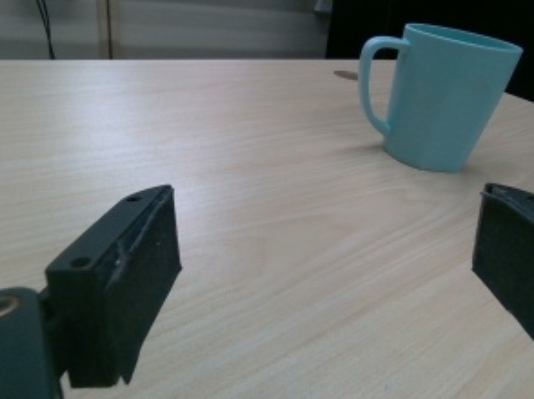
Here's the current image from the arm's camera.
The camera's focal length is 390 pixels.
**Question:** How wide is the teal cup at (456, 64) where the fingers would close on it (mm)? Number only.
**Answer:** 106

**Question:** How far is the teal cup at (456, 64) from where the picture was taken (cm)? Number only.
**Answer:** 26.9

